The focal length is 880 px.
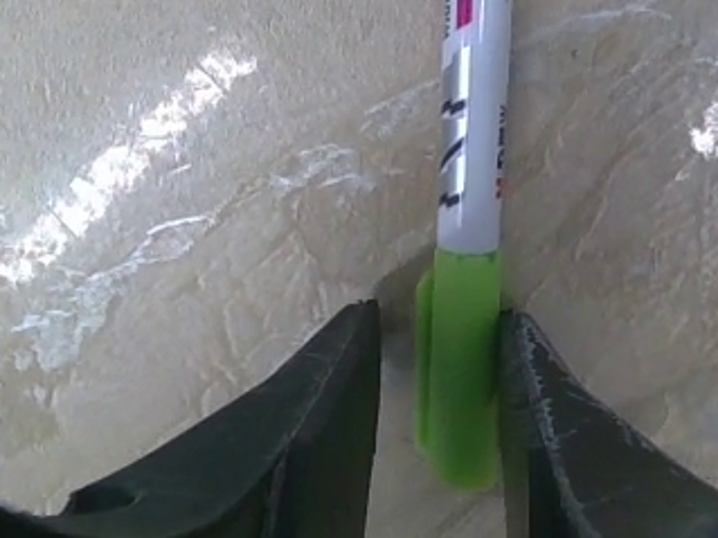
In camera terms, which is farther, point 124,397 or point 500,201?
point 124,397

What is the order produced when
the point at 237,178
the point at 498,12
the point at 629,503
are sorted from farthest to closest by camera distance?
the point at 237,178, the point at 498,12, the point at 629,503

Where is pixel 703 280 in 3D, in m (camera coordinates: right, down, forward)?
(0.058, 0.002, 0.142)

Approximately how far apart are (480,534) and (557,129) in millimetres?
77

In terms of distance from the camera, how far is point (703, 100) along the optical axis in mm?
132

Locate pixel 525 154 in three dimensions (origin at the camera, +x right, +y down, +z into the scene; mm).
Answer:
(27, -19, 141)

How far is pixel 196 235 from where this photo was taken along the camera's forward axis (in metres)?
0.158

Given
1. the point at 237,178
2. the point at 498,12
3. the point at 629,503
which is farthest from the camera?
the point at 237,178

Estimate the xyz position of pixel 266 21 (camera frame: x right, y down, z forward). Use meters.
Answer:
(-0.015, -0.040, 0.143)

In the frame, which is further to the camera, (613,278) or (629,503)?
(613,278)

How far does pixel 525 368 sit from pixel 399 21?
0.194ft

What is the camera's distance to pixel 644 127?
0.136m

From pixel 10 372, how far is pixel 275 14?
0.277 feet

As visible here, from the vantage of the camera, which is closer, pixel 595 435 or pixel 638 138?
pixel 595 435

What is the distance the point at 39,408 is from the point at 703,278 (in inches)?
4.85

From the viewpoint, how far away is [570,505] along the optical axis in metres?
0.071

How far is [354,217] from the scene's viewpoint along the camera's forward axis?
0.151 meters

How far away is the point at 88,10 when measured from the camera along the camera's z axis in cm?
14.9

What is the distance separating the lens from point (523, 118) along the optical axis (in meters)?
0.139

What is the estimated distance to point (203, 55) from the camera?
5.79 inches

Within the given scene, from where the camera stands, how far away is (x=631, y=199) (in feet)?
0.459
